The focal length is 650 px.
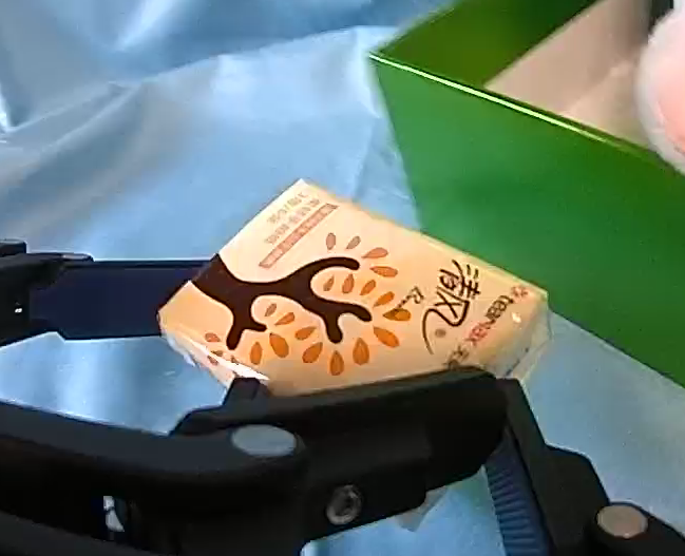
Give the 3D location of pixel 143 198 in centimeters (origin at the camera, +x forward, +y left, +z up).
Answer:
(29.1, 9.4, 3.6)

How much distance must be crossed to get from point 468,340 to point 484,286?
0.040ft

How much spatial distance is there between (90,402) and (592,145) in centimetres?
18.2

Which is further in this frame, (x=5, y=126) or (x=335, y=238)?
(x=5, y=126)

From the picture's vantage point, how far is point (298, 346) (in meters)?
0.121

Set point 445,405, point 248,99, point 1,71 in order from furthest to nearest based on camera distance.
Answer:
point 1,71 → point 248,99 → point 445,405

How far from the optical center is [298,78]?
29.8cm

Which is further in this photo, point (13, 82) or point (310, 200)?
point (13, 82)

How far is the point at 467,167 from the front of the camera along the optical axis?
0.161 m

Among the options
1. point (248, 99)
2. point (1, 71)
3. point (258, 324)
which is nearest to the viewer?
point (258, 324)

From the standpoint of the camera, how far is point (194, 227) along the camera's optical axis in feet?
0.867

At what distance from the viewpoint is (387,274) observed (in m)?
0.126

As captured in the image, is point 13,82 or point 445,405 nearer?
point 445,405

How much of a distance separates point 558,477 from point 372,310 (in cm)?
5.0

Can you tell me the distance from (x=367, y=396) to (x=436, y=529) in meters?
0.083

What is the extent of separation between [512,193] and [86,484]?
0.405 feet

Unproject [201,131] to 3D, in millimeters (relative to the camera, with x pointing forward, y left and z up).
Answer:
(307, 70, 71)

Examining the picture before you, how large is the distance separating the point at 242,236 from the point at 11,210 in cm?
21.6

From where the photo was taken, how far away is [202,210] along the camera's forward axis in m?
0.270

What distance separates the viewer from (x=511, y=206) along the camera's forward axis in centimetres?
15.7

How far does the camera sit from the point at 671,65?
3.90 inches

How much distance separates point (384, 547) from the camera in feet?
0.483

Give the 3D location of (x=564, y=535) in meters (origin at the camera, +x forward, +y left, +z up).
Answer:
(0.072, -0.027, -0.032)
